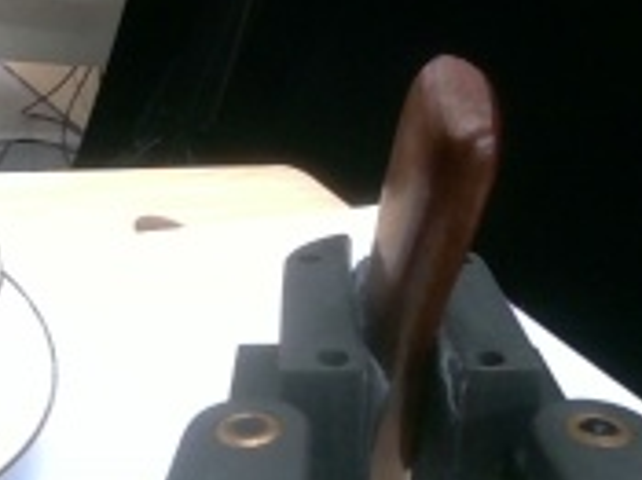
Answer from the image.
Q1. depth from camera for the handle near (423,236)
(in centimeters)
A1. 8.0 cm.

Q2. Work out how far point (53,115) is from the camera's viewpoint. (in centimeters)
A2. 221.7 cm.

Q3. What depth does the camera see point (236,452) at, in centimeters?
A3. 6.7 cm.

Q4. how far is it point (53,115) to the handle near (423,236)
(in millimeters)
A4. 2295 mm.

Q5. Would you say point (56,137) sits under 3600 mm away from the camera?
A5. Yes.

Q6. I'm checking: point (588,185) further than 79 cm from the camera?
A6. Yes.

